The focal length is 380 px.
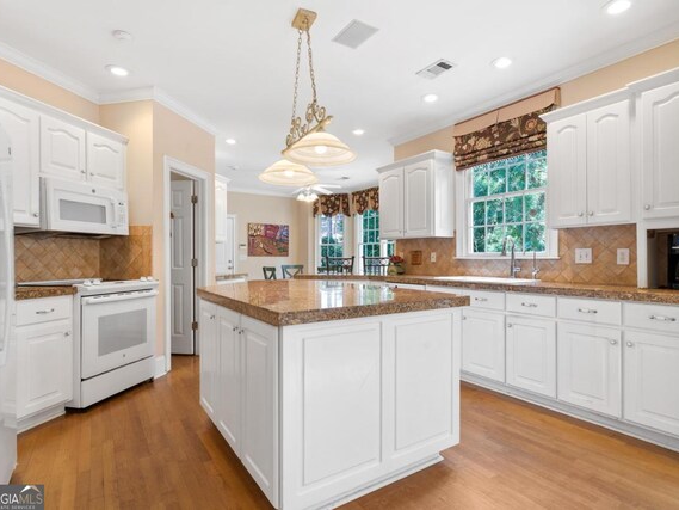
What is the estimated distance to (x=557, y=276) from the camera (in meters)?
3.34

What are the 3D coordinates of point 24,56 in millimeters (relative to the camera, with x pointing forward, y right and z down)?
(3092, -2511, -1581)

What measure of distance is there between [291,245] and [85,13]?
6823 mm

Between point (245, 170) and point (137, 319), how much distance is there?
419 centimetres

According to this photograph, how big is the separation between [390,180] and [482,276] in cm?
167

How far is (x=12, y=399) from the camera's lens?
72.6 inches

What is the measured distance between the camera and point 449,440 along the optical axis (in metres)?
2.05

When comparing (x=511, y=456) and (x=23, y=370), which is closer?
(x=511, y=456)

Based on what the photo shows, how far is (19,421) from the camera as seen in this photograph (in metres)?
2.53

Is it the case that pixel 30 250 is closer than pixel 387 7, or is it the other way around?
pixel 387 7

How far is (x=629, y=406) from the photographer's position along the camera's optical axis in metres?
2.31

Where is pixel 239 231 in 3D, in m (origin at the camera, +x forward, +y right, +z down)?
(8.49, -2.22, -0.53)

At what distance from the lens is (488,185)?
411cm

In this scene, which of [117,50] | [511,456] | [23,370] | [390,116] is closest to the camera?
[511,456]

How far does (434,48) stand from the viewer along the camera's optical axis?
2.93 meters

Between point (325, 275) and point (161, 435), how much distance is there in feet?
10.2

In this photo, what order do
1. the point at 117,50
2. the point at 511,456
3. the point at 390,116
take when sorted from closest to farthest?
1. the point at 511,456
2. the point at 117,50
3. the point at 390,116

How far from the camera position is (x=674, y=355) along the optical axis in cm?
211

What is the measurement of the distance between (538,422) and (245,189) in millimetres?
7386

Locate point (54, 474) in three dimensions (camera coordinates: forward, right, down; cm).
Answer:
(204, -150, 116)

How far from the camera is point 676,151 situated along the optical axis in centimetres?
230

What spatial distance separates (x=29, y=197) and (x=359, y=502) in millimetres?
3068

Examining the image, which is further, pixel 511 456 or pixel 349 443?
pixel 511 456
